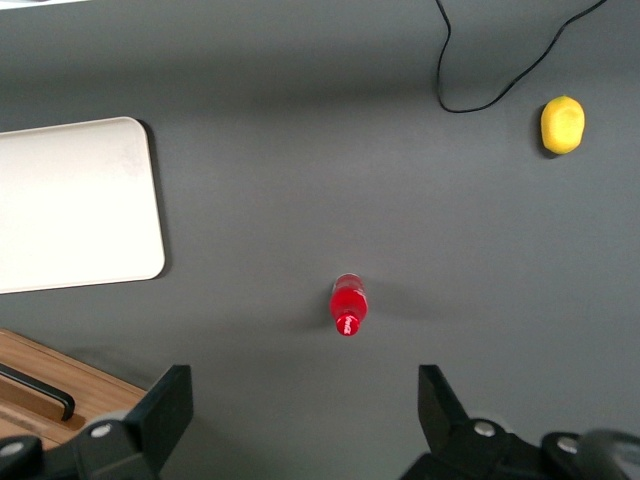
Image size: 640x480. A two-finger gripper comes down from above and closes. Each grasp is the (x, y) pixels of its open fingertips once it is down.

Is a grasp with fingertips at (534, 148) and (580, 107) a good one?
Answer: Yes

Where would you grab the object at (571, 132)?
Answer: [[528, 131], [584, 128]]

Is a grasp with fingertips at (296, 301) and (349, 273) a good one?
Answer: No

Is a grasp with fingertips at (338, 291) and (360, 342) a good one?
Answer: Yes

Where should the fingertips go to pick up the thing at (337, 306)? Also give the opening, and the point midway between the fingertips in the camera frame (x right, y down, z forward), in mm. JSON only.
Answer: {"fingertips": [[324, 312], [373, 312]], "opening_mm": 61, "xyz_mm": [29, 90, 476]}

